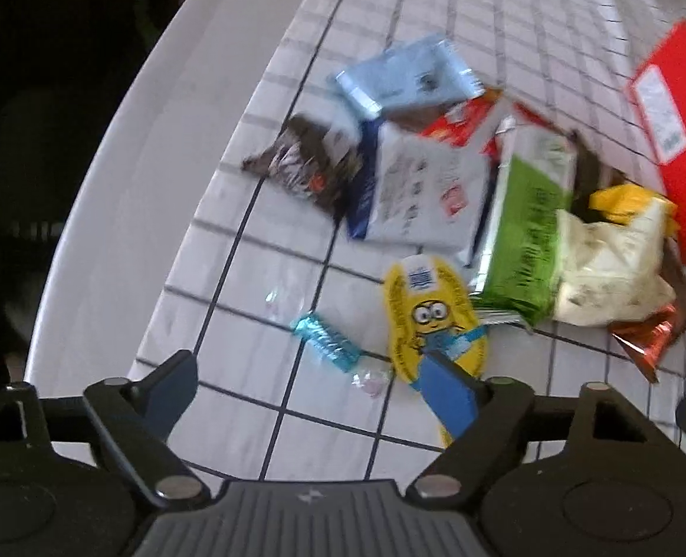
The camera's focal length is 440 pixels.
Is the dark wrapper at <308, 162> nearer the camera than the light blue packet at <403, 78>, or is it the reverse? The dark wrapper.
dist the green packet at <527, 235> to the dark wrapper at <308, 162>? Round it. 0.12 metres.
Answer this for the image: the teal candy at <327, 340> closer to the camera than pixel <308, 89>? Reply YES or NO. YES.
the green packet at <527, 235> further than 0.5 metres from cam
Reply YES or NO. NO.
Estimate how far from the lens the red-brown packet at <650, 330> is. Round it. 0.22 metres.
